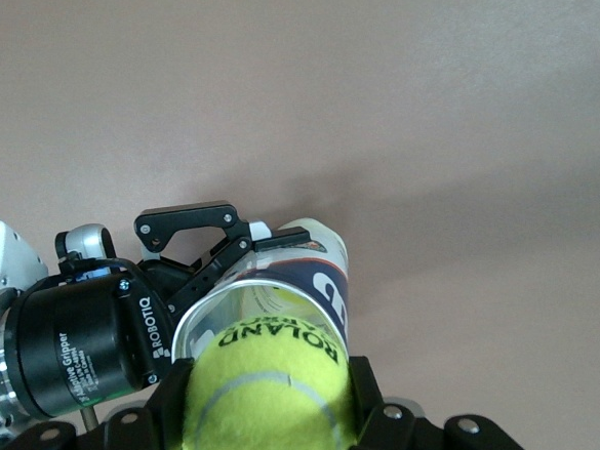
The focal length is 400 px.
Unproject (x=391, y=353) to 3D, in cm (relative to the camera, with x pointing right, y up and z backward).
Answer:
(9.1, -12.8, -39.5)

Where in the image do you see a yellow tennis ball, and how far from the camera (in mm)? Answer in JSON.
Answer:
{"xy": [268, 395], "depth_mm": 123}

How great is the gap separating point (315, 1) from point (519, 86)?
0.186m

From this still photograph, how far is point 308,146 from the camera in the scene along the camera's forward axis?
0.366 metres

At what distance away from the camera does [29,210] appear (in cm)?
42.2

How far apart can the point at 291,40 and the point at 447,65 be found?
0.135 metres

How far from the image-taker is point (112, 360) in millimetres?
197

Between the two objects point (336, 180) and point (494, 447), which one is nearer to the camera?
point (494, 447)

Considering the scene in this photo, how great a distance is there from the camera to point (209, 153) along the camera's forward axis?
38.0cm

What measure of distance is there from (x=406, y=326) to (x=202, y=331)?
25.2cm

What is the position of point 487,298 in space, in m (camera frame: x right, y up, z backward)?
(0.175, -0.069, -0.369)

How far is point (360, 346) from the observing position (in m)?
0.399

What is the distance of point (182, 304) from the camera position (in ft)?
0.758

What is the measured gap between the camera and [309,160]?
1.208 ft

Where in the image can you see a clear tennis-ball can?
(301, 279)

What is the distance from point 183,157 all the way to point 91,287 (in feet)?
0.668

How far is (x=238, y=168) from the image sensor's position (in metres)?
0.379

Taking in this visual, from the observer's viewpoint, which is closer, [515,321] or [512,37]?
[512,37]

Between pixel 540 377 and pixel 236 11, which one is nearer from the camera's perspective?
pixel 236 11
